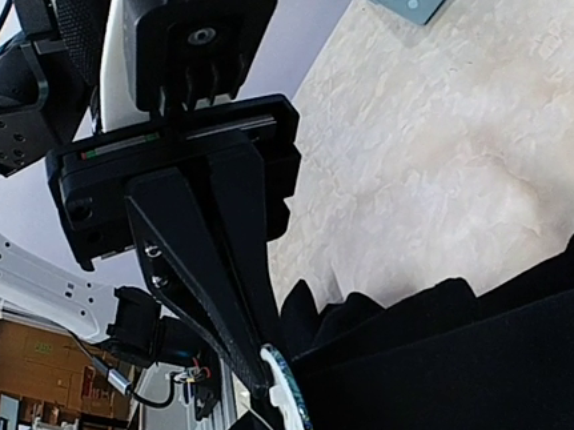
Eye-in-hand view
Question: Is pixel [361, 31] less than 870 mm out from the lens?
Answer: Yes.

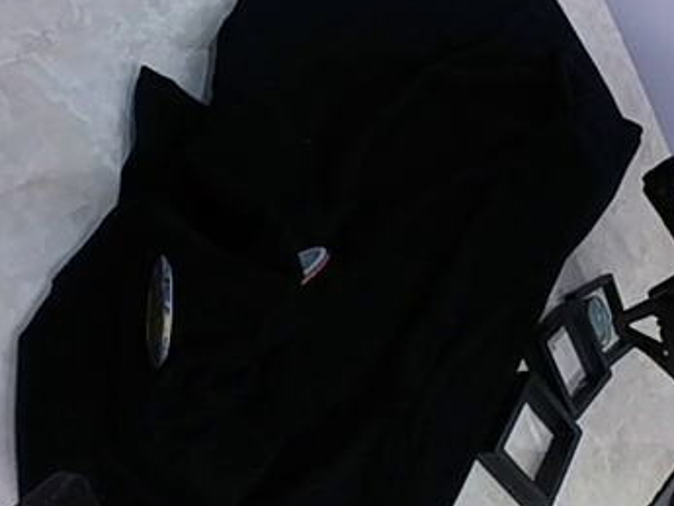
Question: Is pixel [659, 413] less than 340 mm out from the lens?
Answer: No.

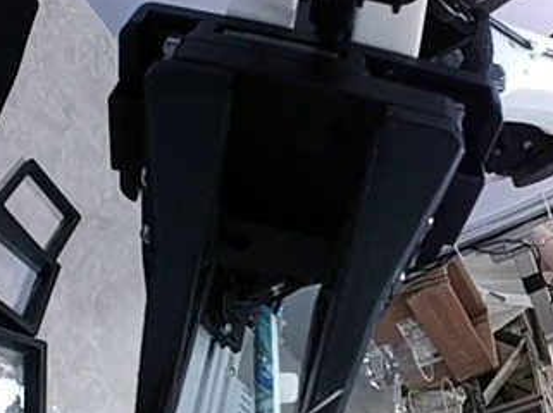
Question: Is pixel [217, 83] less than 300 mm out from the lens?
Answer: Yes.

